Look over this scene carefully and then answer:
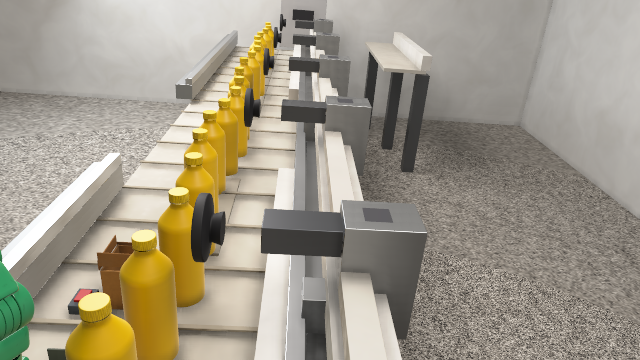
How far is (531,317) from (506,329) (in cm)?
20.8

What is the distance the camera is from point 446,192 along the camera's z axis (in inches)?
155.70

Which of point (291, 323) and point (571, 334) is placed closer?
point (291, 323)

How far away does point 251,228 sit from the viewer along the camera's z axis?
160.2cm

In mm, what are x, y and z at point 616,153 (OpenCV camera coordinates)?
(2571, -230, 4091)

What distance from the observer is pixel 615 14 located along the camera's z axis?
13.812 feet

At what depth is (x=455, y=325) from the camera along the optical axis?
8.122ft

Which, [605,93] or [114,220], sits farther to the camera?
[605,93]

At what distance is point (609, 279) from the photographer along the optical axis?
297.2cm

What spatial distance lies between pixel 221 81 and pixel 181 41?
226.2cm

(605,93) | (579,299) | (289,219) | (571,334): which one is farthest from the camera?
(605,93)

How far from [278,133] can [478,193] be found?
2.173m

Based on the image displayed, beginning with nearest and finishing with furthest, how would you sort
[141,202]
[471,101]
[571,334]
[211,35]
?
1. [141,202]
2. [571,334]
3. [211,35]
4. [471,101]

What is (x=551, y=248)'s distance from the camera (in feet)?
10.699

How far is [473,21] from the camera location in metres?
5.344

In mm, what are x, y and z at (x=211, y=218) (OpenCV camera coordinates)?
(-215, 76, 936)

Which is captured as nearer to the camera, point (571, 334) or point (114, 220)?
point (114, 220)

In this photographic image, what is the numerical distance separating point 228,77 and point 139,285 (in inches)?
110.49

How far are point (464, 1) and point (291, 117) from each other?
4314 mm

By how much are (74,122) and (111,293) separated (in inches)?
164.84

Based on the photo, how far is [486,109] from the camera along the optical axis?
578.9 cm

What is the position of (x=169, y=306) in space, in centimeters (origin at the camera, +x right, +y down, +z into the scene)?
(-32.4, 27.2, 101.5)

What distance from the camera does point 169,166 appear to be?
6.665 ft
